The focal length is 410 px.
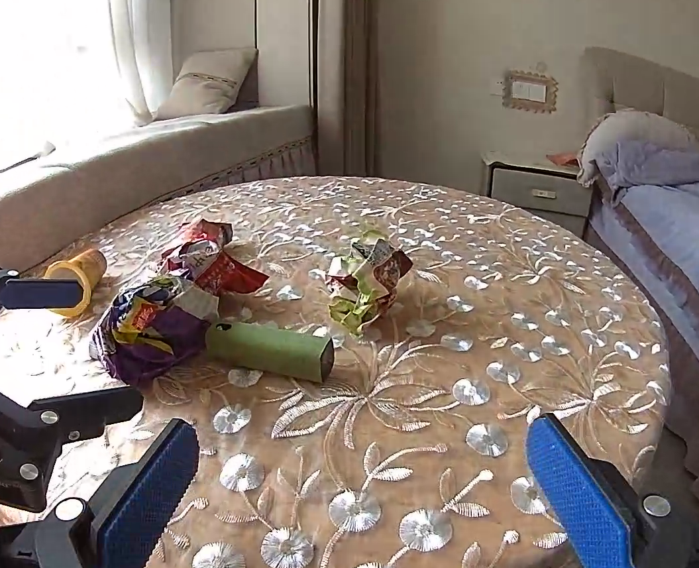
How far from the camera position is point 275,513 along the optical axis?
0.544ft

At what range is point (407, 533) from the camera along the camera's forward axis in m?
0.155

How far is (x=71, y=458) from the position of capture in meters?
0.183

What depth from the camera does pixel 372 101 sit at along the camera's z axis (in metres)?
1.789

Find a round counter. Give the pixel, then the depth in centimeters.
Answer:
(496, 299), 34.6 centimeters

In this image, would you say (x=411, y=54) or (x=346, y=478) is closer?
(x=346, y=478)

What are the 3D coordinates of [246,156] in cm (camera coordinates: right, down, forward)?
(-28.7, -35.7, 107.3)

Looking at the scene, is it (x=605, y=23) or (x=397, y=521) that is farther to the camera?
(x=605, y=23)

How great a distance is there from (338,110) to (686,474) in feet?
5.336

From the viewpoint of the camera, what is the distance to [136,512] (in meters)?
0.069

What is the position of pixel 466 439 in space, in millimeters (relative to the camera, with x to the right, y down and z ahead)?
(65, 86, 207)

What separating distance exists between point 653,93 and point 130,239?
6.967 ft

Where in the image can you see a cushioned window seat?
(203, 133)

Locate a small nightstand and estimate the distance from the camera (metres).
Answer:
[538, 187], 1.486 metres

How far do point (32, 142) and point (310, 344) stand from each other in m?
1.377

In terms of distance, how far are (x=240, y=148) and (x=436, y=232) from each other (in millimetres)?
740

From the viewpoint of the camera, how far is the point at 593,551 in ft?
0.198

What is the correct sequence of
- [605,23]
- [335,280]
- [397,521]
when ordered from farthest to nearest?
[605,23], [335,280], [397,521]

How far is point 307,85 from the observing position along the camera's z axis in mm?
1494

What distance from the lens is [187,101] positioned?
4.663ft
